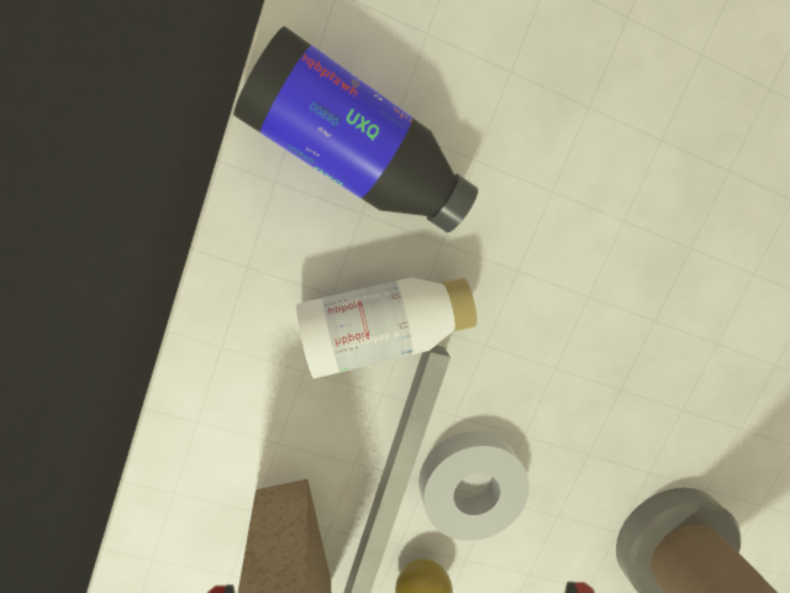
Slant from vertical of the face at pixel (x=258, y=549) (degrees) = 0°
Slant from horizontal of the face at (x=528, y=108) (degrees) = 0°
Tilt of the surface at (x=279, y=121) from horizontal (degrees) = 37°
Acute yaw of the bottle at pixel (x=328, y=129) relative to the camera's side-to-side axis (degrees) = 34°
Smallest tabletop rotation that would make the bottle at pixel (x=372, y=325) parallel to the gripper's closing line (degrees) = 11°
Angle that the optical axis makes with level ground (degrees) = 73°
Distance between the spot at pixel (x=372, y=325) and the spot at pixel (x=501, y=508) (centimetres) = 16.8 cm
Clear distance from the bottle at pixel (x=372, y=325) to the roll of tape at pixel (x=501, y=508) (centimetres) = 7.6 cm
